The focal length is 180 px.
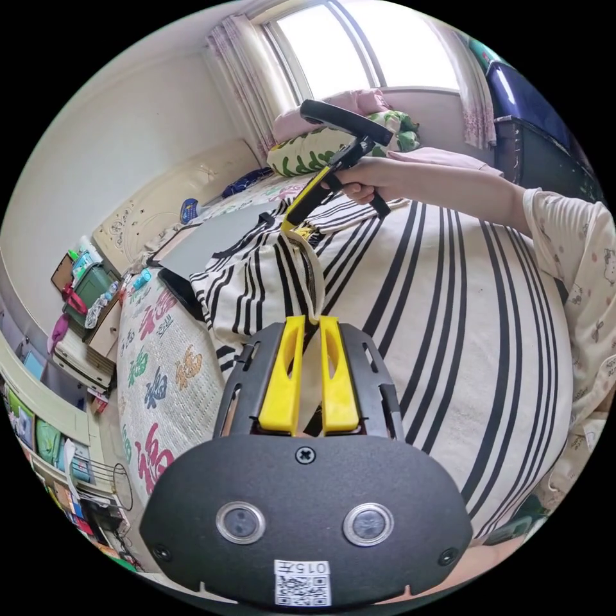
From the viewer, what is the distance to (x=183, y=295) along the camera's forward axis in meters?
0.540

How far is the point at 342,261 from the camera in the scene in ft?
1.227

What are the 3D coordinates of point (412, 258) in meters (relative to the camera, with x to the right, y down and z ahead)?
(0.203, -0.112, 0.320)

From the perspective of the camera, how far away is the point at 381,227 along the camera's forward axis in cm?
41.4

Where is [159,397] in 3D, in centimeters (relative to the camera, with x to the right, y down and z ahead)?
(-36.9, 20.2, 31.6)

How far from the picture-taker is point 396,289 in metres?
0.289

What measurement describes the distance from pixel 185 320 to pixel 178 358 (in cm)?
12.9

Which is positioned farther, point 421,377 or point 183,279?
point 183,279

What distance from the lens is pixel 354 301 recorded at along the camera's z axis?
30.1 centimetres

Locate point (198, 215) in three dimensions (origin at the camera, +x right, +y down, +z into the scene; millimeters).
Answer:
(-1545, -1353, 1964)

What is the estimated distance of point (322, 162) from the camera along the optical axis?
1.218 metres

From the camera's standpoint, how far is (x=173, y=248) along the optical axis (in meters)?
1.229

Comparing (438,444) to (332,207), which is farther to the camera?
(332,207)

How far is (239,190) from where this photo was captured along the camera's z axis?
6.439ft

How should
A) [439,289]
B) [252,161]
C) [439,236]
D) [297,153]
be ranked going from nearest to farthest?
1. [439,289]
2. [439,236]
3. [297,153]
4. [252,161]

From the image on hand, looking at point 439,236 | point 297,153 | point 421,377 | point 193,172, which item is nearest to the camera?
point 421,377

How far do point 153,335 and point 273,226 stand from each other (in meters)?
0.593

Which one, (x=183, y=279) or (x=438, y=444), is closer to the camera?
(x=438, y=444)

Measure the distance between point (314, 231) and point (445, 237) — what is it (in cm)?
34.7

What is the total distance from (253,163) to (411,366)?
139.83 inches

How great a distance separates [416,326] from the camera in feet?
0.784

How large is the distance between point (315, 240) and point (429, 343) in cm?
36.9

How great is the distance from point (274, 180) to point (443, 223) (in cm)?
200.9
